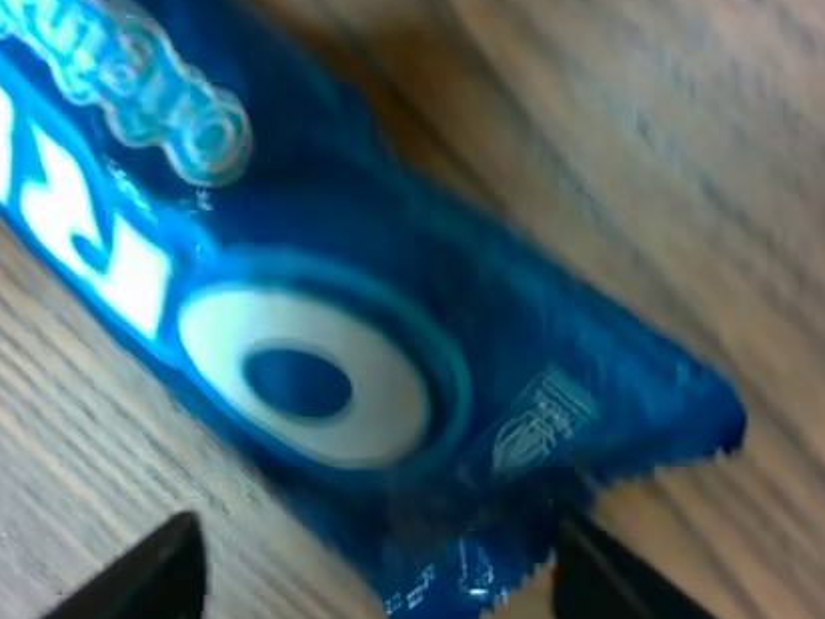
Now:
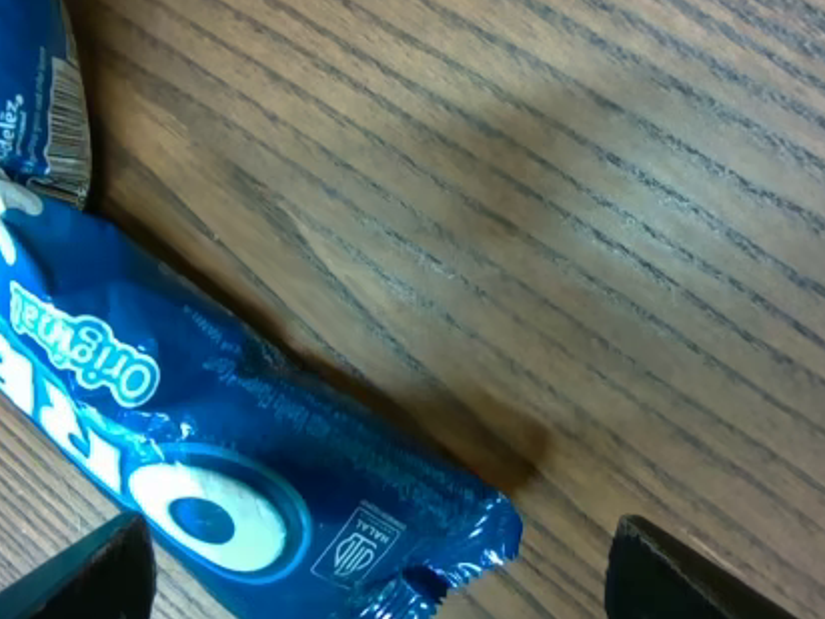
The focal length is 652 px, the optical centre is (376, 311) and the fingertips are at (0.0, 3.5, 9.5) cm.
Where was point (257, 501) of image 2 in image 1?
[395, 359]
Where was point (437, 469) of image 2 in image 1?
[641, 331]
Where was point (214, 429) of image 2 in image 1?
[339, 242]
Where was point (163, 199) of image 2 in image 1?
out of view
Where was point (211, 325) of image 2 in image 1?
[320, 78]
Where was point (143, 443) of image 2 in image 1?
[218, 251]
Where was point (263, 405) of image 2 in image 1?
[414, 213]
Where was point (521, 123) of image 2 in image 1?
out of view
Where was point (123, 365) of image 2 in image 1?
[190, 112]
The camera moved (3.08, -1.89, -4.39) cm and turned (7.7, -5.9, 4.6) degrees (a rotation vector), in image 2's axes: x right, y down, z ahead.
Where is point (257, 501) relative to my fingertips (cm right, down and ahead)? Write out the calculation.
Same point in image 1: (395, 359)
Lens distortion: small
Without the rotation = (395, 359) rotated by (-7.7, 5.9, -4.6) degrees = (471, 445)
Shift in x = 471 - 257 = 214 px
Pixels from centre = 471 - 376 = 95 px
Depth = (focal length * move right - pixels from centre * move ahead) / shift = (652 * 3.08 - 95 * (-4.39)) / 214 = (2008.16 - (-417.05)) / 214 = 2425.21 / 214 = 11.3 cm
Right of the camera = (x - centre x) * depth / focal length = (257 - 376) * 11.3 / 652 = -2.1 cm
Down from the camera = (y - centre y) * depth / focal length = (501 - 311) * 11.3 / 652 = 3.3 cm
From the fingertips = (right, down, depth) - fingertips = (-2.1, 3.3, 11.3) - (0.0, 3.5, 9.5) = (-2.1, -0.2, 1.8) cm
Between the fingers? no
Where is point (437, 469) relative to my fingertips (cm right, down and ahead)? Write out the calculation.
Same point in image 1: (641, 331)
Lens distortion: small
Without the rotation = (641, 331) rotated by (-7.7, 5.9, -4.6) degrees = (731, 397)
Shift in x = 731 - 437 = 294 px
Pixels from centre = 731 - 376 = 355 px
Depth = (focal length * move right - pixels from centre * move ahead) / shift = (652 * 3.08 - 355 * (-4.39)) / 294 = (2008.16 - (-1558.45)) / 294 = 3566.61 / 294 = 12.1 cm
Right of the camera = (x - centre x) * depth / focal length = (437 - 376) * 12.1 / 652 = 1.1 cm
Down from the camera = (y - centre y) * depth / focal length = (469 - 311) * 12.1 / 652 = 2.9 cm
From the fingertips = (right, down, depth) - fingertips = (1.1, 2.9, 12.1) - (0.0, 3.5, 9.5) = (1.1, -0.6, 2.6) cm
Between the fingers? no
